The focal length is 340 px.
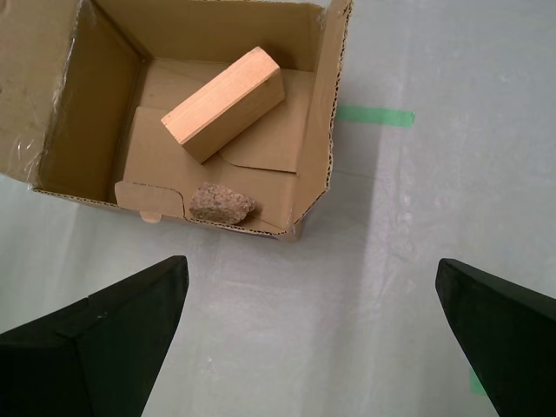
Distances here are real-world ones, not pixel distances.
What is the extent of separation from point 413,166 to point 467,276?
0.978 ft

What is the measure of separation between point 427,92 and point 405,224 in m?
0.155

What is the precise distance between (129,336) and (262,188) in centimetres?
30.8

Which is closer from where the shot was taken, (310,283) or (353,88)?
(310,283)

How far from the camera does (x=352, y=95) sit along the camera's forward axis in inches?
15.34

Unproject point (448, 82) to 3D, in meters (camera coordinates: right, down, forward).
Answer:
(0.189, -0.145, 0.380)

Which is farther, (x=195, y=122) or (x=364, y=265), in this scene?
(x=364, y=265)

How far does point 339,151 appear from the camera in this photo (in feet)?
1.244

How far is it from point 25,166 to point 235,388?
11.38 inches

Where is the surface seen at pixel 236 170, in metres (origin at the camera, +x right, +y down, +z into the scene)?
(-0.052, -0.044, 0.384)

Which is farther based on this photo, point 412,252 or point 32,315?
point 32,315

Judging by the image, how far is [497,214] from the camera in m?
0.349

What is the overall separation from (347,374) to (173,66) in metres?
0.407

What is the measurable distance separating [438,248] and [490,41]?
9.87 inches

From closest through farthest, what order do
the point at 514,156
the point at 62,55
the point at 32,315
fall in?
the point at 62,55 < the point at 514,156 < the point at 32,315

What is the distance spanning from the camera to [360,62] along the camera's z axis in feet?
1.297

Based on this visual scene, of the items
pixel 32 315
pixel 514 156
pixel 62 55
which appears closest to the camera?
pixel 62 55

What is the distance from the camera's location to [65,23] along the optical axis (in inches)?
12.43

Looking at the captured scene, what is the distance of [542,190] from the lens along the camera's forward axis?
1.147 feet

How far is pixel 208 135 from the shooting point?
347mm

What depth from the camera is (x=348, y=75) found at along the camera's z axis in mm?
394

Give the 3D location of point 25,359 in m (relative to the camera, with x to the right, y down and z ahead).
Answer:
(-0.037, 0.022, 0.048)

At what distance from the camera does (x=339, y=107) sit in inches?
15.30
